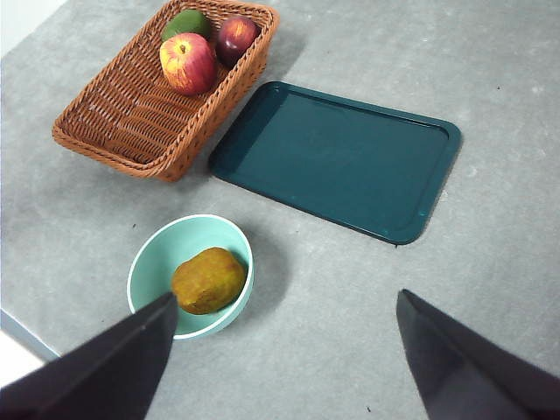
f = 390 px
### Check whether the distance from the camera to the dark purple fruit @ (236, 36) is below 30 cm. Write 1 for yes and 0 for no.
0

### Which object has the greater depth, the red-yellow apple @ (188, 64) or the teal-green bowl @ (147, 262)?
The red-yellow apple

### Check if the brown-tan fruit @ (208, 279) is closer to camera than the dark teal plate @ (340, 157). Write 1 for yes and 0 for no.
1

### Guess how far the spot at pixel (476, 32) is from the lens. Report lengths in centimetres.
Around 52 cm

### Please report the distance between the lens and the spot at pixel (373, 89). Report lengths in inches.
Around 20 in

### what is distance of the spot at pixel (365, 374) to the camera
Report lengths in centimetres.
Around 34 cm

